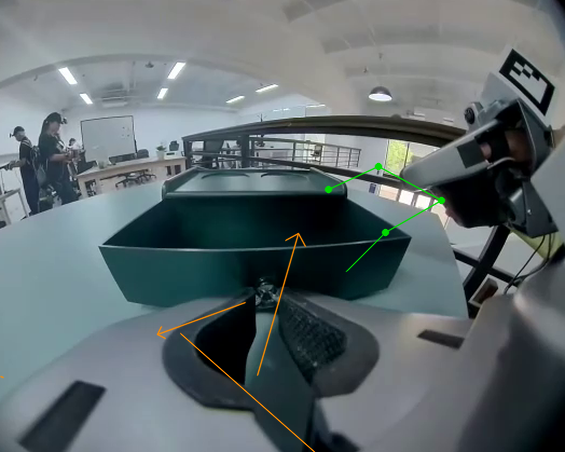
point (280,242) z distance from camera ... 219 mm
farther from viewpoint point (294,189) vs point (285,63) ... Point (285,63)
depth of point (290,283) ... 132 mm
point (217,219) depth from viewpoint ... 188 mm
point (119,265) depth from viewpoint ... 98 mm
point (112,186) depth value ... 2761 mm
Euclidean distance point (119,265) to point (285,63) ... 3929 mm
